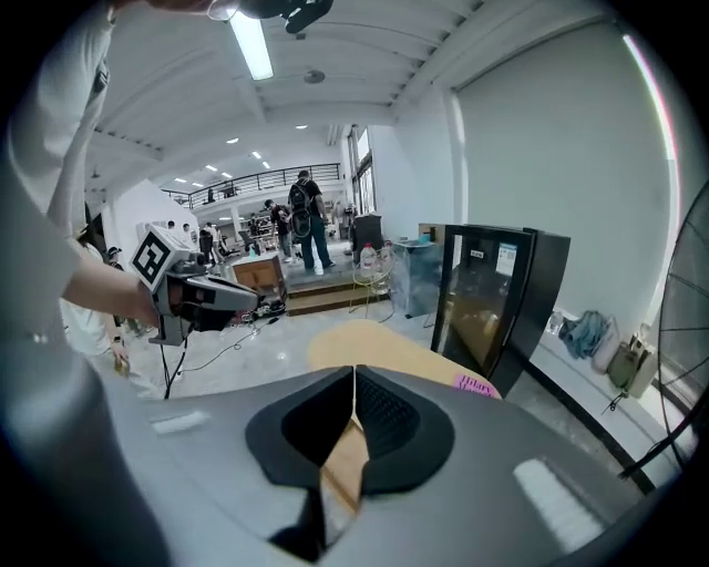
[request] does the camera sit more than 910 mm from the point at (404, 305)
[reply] Yes.
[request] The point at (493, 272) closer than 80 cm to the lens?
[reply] Yes.
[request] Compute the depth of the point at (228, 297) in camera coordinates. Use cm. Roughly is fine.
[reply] Approximately 20 cm.
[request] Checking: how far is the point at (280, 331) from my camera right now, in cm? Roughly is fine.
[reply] Approximately 181 cm.
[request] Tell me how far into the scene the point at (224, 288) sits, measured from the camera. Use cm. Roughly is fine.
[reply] Approximately 20 cm.
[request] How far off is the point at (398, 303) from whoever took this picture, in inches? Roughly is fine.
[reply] Approximately 79 in.
